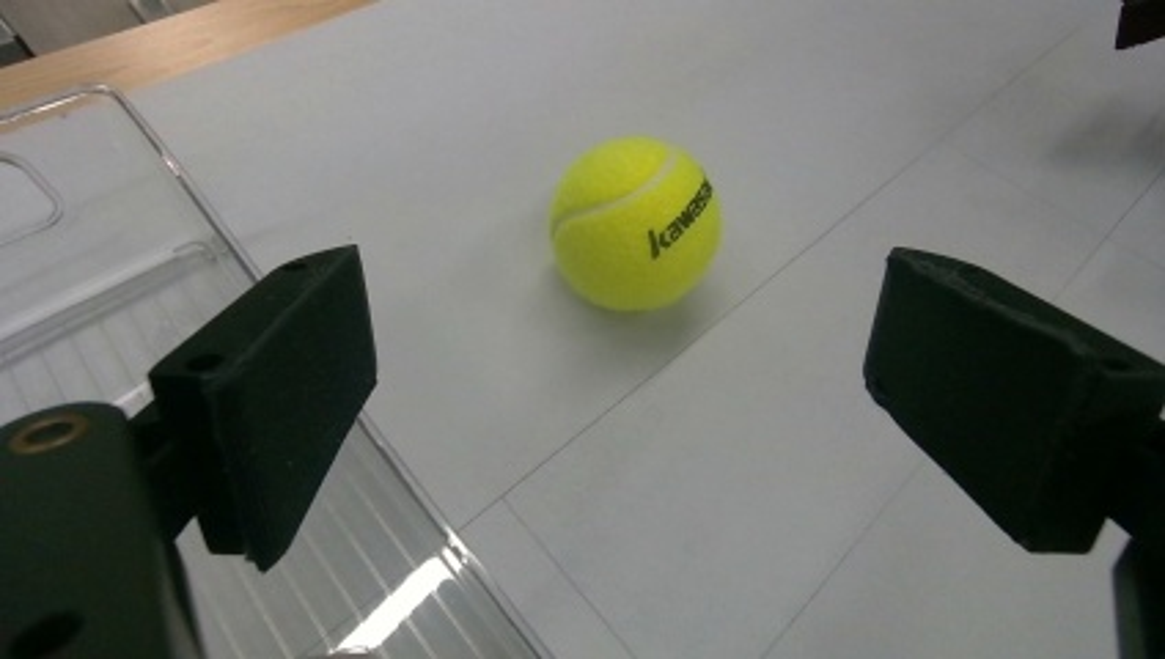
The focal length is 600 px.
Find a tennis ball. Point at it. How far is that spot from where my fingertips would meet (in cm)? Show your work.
Where the fingertips would meet: at (609, 304), depth ≈ 10.8 cm
Tennis ball: at (636, 201), depth ≈ 20.4 cm
Ahead = object depth − fingertip depth = 20.4 − 10.8 = 9.6 cm
Right of the fingertips ≈ 1.3 cm
Down from the fingertips ≈ -3.9 cm
Total distance = √(ahead² + right² + down²) = √(9.6² + 1.3² + (-3.9)²) = 10.4 cm
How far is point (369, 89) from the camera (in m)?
0.325
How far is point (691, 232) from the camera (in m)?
0.209
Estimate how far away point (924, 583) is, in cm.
19.8
